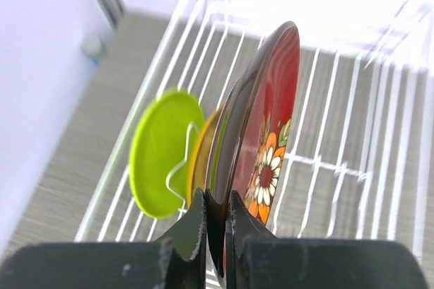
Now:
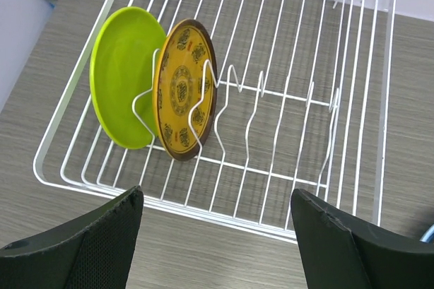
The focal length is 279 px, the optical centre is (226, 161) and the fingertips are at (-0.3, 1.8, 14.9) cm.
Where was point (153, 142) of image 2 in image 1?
[184, 206]
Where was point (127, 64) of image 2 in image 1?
[164, 142]
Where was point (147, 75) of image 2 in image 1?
[181, 145]
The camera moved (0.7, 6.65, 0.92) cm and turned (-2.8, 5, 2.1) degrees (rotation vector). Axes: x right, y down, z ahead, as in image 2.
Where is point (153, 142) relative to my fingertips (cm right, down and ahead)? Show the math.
Match in image 1: (184, 206)
Lens distortion: small
With the camera's turn undone = (184, 206) rotated by (2.8, -5, -2.1) degrees = (161, 195)
Parallax in y = 195 − 142 = 53 px
Pixels from centre = 195 − 161 = 34 px
Depth = (focal length × move down − pixels from centre × move ahead) ÷ parallax = (279 × 6.65 − 34 × 0.92) ÷ 53 = (1855.35 − 31.28) ÷ 53 = 1824.07 ÷ 53 = 34.4 cm
Right of the camera = (x − centre x) × depth ÷ focal length = (153 − 226) × 34.4 ÷ 279 = -9.0 cm
Down from the camera = (y − centre y) × depth ÷ focal length = (142 − 161) × 34.4 ÷ 279 = -2.3 cm
Offset = (right, down, depth) − fingertips = (-9.0, -2.3, 34.4) − (-0.3, 1.8, 14.9) = (-8.7, -4.1, 19.5) cm
Between the fingers? no
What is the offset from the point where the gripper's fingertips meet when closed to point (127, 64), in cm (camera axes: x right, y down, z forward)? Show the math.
Match in image 1: (164, 142)
Lens distortion: small
With the camera's turn undone = (164, 142) rotated by (2.8, -5, -2.1) degrees = (137, 130)
Parallax in y = 130 − 64 = 66 px
Pixels from centre = 130 − 161 = -31 px
Depth = (focal length × move down − pixels from centre × move ahead) ÷ parallax = (279 × 6.65 − (-31) × 0.92) ÷ 66 = (1855.35 − (-28.52)) ÷ 66 = 1883.87 ÷ 66 = 28.5 cm
Right of the camera = (x − centre x) × depth ÷ focal length = (127 − 226) × 28.5 ÷ 279 = -10.1 cm
Down from the camera = (y − centre y) × depth ÷ focal length = (64 − 161) × 28.5 ÷ 279 = -9.9 cm
Offset = (right, down, depth) − fingertips = (-10.1, -9.9, 28.5) − (-0.3, 1.8, 14.9) = (-9.8, -11.7, 13.6) cm
Between the fingers? no
